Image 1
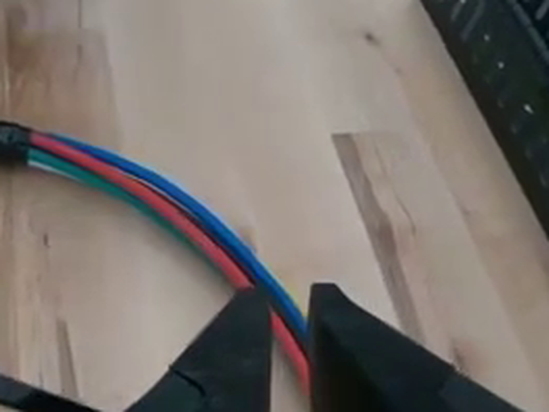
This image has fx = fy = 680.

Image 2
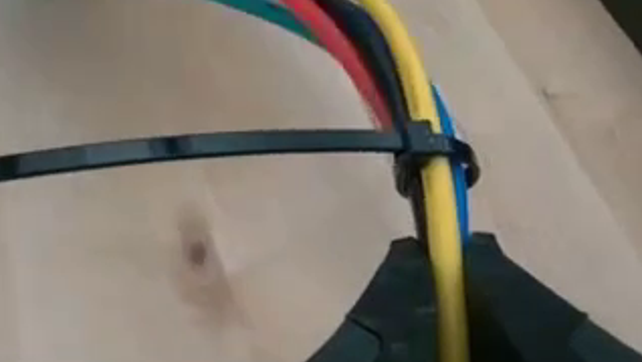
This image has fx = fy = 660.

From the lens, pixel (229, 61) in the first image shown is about 12.1 inches away.
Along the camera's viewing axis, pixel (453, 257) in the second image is 3.7 inches out.
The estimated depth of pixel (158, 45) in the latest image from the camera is 7.3 inches.
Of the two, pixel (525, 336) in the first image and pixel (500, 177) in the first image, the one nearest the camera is pixel (525, 336) in the first image.
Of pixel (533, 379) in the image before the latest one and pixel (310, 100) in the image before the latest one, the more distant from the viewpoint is pixel (310, 100) in the image before the latest one.
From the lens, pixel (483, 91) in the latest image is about 6.8 inches away.
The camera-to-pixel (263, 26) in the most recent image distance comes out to 7.3 inches.
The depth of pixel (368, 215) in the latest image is 6.2 inches.
